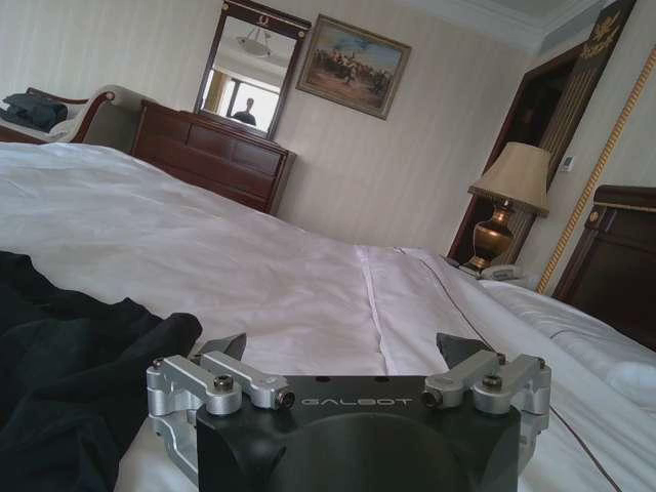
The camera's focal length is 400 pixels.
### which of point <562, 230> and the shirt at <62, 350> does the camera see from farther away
point <562, 230>

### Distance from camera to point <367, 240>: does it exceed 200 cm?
yes

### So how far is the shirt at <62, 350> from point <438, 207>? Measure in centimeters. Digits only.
343

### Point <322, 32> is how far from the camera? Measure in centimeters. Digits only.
327

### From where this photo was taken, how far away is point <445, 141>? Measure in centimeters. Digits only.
340

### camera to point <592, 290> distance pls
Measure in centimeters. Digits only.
161

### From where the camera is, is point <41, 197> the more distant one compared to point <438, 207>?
no

